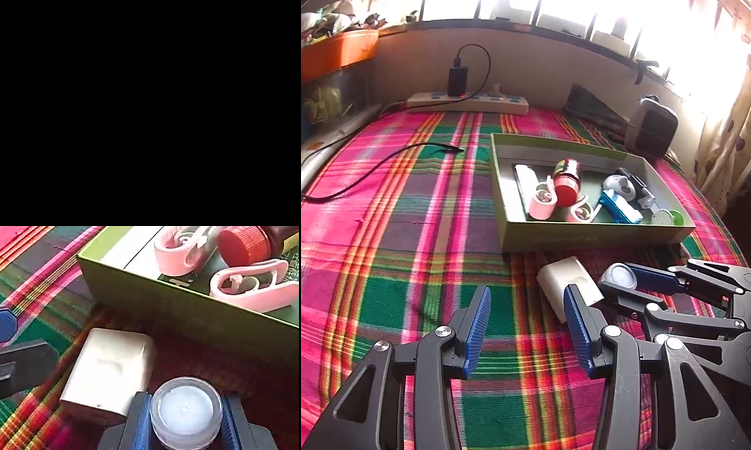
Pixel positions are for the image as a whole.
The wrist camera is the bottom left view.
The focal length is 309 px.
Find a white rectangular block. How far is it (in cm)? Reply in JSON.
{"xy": [110, 374], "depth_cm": 12.7}
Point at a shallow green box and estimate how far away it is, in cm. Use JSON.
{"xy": [284, 333], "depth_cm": 11.5}
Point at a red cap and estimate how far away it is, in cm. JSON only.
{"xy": [239, 243], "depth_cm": 15.7}
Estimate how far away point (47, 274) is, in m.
0.203
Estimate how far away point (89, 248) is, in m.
0.154
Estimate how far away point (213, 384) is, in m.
0.139
